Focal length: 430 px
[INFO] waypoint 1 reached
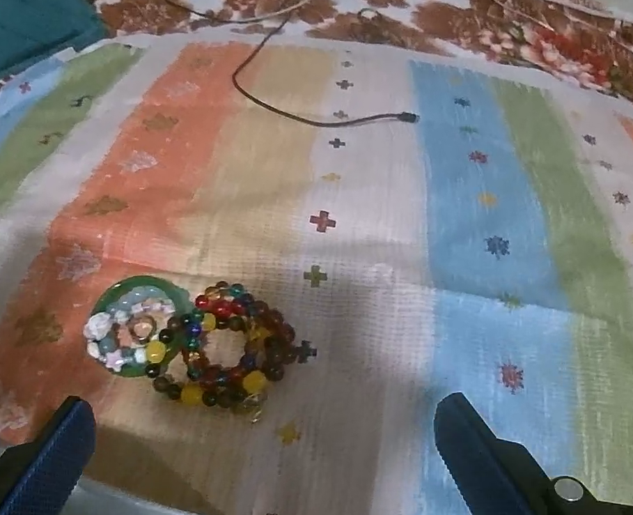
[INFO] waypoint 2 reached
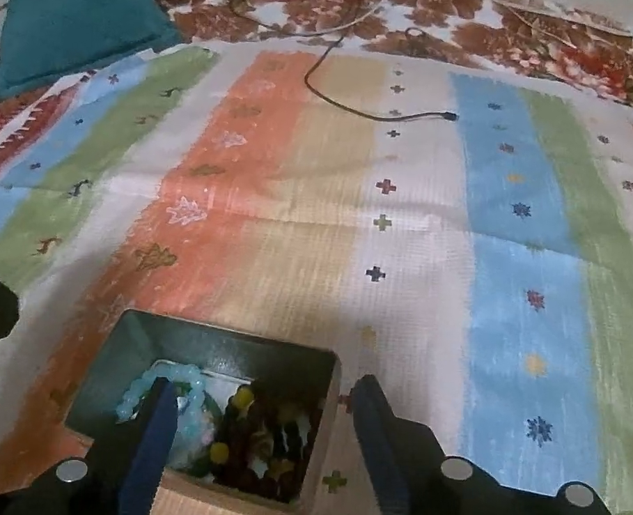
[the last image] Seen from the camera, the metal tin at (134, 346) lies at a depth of 26.3 cm.
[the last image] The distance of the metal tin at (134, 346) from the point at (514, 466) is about 26.6 cm.
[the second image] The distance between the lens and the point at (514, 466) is 23.5 cm.
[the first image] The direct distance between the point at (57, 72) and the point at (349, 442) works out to 62.8 cm.
